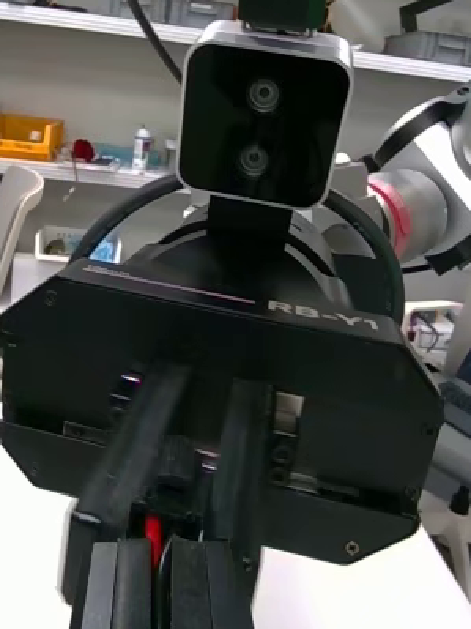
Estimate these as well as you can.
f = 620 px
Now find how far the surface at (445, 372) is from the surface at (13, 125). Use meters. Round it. around 2.0 meters
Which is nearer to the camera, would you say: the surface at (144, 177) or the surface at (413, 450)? the surface at (413, 450)
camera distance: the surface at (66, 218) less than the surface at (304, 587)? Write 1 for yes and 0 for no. 0
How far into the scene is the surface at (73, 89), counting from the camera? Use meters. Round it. around 2.7 meters
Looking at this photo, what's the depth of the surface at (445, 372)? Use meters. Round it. around 1.9 meters
